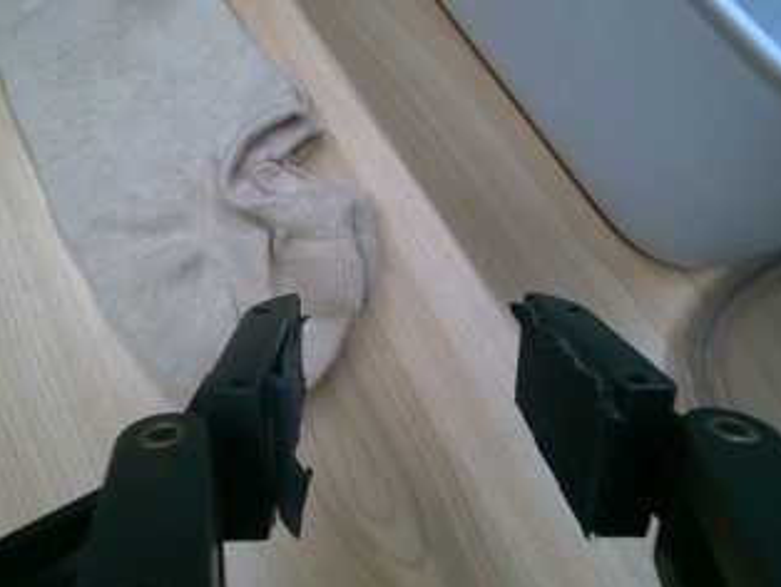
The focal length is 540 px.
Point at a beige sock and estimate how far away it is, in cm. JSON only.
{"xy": [170, 125], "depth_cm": 18.3}
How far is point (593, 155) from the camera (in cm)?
15.7
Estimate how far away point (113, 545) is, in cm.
5.2
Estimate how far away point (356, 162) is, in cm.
17.9
